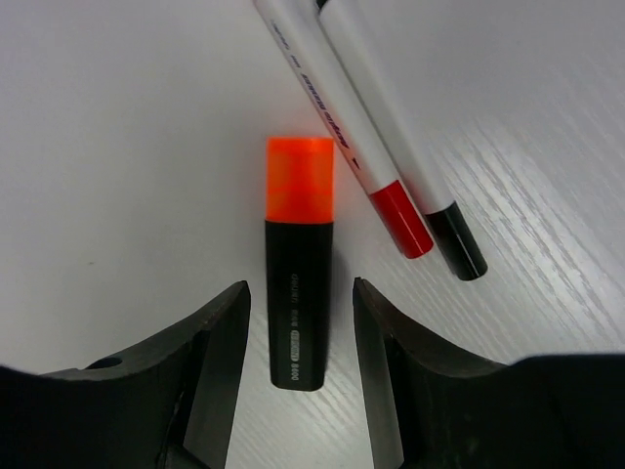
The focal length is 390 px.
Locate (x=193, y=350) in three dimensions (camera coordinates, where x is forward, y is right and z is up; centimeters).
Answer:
(8.3, -2.6, -2.4)

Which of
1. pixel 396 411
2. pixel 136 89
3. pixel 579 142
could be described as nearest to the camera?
pixel 396 411

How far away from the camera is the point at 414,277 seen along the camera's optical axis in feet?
0.51

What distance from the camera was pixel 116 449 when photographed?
2.23 inches

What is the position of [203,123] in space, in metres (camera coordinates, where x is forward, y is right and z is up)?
(0.159, -0.046, 0.047)

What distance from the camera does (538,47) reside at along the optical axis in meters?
0.14

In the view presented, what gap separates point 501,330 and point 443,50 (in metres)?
0.11

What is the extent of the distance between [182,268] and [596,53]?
0.591 ft

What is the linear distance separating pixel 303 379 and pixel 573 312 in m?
0.11

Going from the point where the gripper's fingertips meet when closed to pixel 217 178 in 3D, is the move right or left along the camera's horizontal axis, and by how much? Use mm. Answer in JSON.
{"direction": "left", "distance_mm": 35}

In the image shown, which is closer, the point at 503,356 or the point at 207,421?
the point at 207,421

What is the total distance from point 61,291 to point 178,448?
0.15 meters

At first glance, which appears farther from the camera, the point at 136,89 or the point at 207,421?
the point at 136,89

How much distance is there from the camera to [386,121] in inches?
5.68

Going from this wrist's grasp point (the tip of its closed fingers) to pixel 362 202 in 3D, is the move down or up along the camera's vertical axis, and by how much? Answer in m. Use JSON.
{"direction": "up", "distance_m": 0.033}

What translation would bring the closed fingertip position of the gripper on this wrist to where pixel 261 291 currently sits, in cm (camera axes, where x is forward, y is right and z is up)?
(1.8, -1.8, -0.4)

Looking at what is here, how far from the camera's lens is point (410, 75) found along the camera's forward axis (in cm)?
14.4

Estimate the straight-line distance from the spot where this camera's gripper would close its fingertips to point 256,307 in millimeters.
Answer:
31

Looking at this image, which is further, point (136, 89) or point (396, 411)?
point (136, 89)

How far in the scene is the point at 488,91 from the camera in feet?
0.46

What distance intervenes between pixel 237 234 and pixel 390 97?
0.270 feet

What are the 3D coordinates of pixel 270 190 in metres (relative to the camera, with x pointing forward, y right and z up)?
(0.145, -0.016, 0.018)

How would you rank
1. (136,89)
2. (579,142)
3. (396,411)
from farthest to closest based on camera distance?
(136,89) > (579,142) > (396,411)

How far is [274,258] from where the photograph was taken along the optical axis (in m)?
0.15

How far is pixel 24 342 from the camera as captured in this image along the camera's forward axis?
0.628 ft

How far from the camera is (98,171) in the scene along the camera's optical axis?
0.556 feet

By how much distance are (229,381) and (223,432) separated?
0.01 metres
